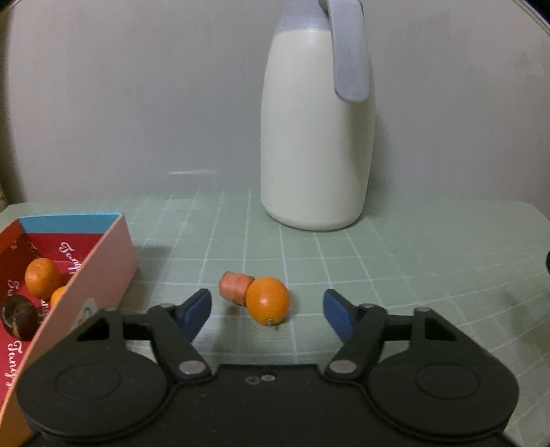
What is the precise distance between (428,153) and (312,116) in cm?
30.2

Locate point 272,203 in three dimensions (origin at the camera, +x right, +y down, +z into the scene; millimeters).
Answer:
(2, -33, 287)

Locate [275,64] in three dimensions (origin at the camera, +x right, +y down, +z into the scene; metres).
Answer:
(0.005, -0.166, 0.214)

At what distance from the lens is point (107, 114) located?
342 mm

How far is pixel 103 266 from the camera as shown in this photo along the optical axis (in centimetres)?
15.5

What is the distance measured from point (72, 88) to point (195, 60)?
24.9cm

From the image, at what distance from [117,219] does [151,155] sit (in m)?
0.25

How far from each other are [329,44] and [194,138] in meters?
0.26

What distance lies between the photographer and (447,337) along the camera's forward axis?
0.236 ft

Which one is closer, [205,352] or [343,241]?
[205,352]

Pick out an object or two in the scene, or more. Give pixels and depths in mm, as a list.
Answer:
- green grid mat (395, 261): 233 mm
- small orange fruit (268, 301): 161 mm

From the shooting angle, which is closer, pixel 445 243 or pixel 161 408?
pixel 161 408

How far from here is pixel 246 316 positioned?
7.08 inches

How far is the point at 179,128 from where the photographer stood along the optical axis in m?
0.36

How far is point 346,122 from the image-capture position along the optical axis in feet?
0.70

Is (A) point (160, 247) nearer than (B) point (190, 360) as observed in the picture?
No

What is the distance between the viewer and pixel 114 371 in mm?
50

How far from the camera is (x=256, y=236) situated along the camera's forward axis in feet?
0.90
